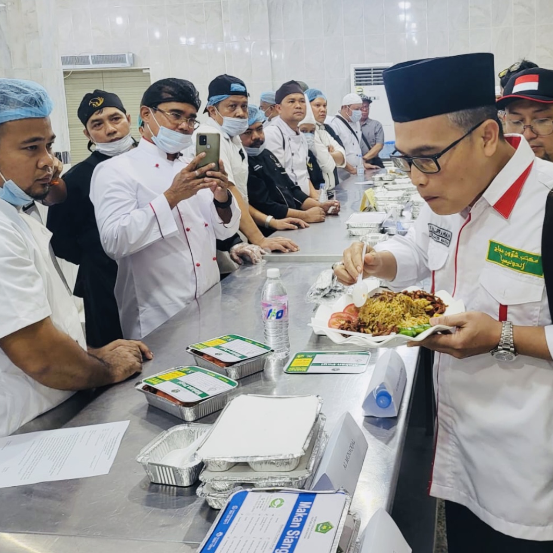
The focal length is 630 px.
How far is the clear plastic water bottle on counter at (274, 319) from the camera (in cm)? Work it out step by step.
Opposite edges: (272, 268), (278, 359)
Actual size ≈ 29.5 cm
Apparent size = √((278 − 272)² + (359 − 268)²) = 91 px
Distance = focal length × actual size / apparent size = 630 × 29.5 / 91 = 204.2 cm
